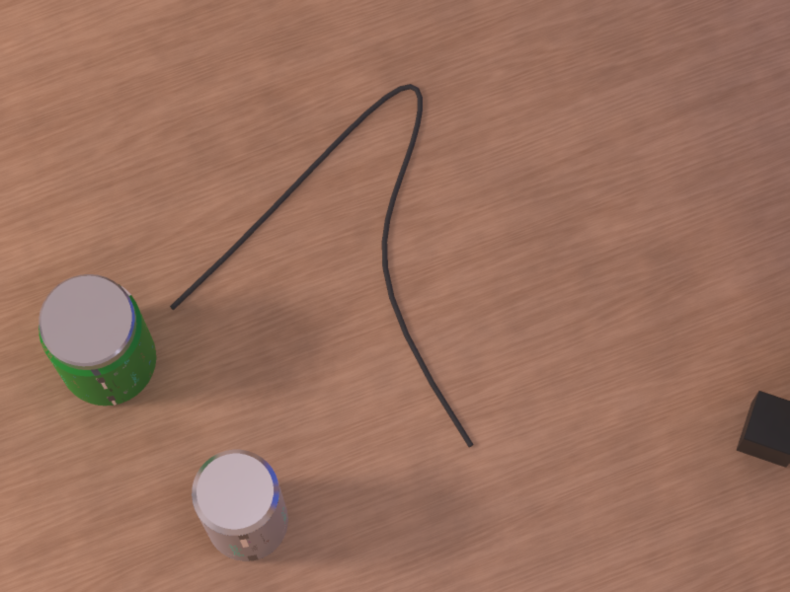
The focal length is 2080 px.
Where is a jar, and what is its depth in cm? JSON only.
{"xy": [97, 339], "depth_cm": 159.9}
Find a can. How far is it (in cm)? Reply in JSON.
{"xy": [240, 504], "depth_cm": 155.9}
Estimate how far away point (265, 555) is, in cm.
165.9
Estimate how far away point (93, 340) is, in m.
1.599
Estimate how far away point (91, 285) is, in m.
1.612
